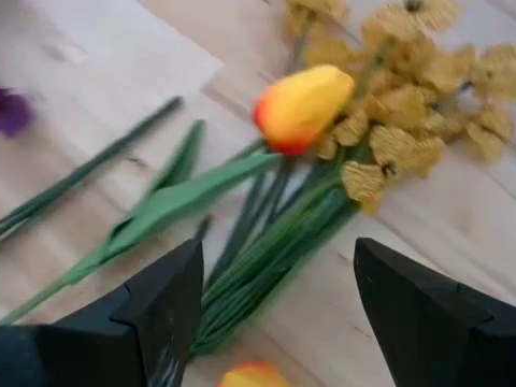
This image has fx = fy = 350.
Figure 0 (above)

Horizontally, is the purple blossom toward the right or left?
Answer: Left
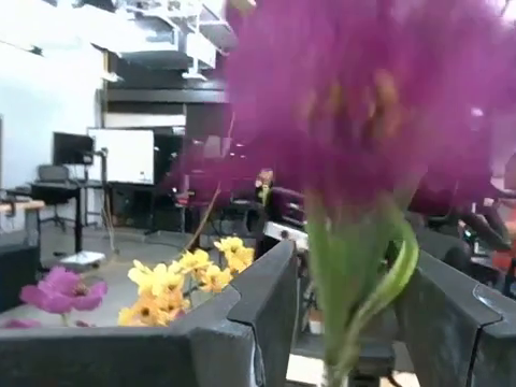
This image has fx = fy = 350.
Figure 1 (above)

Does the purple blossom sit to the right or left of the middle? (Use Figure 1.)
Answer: Left
